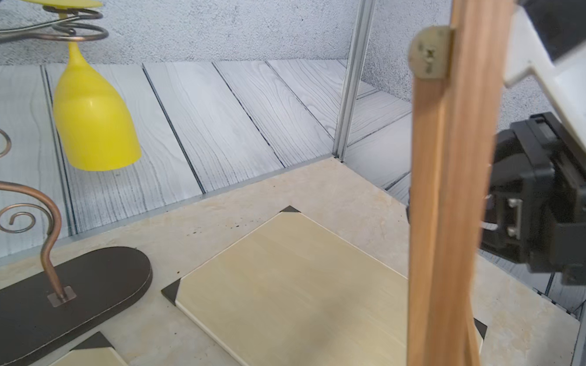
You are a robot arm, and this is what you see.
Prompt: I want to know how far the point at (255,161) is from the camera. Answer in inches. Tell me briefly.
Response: The z-distance from the camera to the point at (255,161) is 29.7 inches.

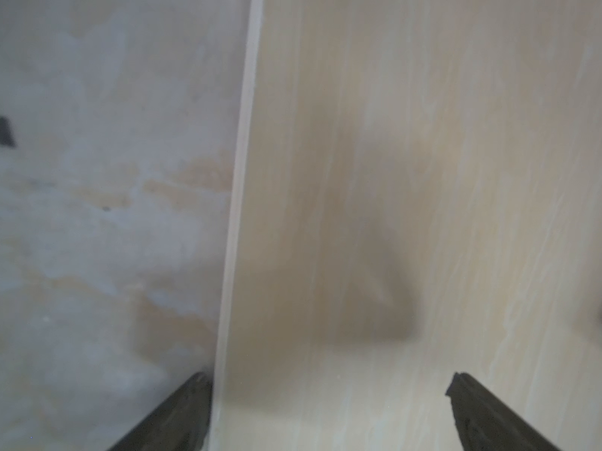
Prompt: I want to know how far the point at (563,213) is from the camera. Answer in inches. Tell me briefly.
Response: The z-distance from the camera to the point at (563,213) is 4.6 inches.

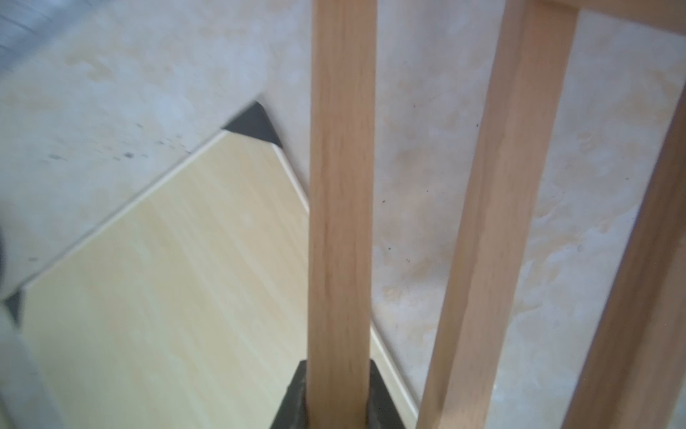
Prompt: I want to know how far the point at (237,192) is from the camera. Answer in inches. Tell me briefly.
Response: The z-distance from the camera to the point at (237,192) is 6.9 inches.

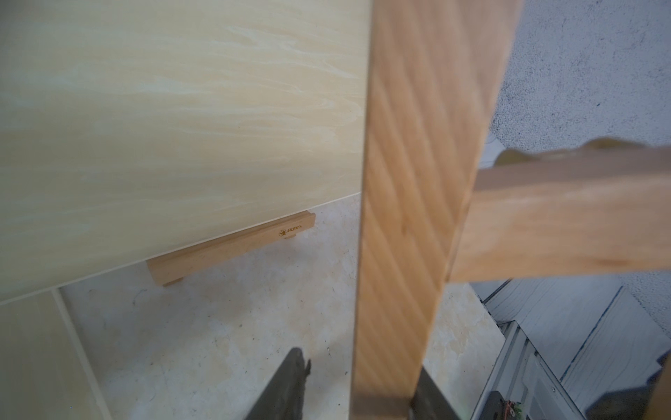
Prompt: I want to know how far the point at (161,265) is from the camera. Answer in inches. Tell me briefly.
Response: The z-distance from the camera to the point at (161,265) is 8.6 inches.

